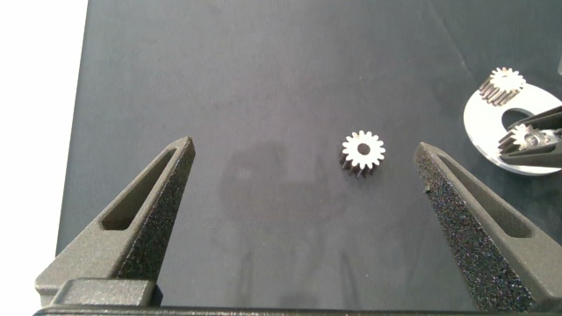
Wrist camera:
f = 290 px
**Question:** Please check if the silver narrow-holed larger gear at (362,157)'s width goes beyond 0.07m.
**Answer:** Nope.

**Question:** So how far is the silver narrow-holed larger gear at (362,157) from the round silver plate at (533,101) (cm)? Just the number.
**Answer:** 26.8

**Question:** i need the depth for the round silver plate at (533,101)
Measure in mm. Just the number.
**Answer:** 387

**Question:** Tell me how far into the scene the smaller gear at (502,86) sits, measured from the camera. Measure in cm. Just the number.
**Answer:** 36.7

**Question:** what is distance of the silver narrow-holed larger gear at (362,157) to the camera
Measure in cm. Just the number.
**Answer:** 33.5

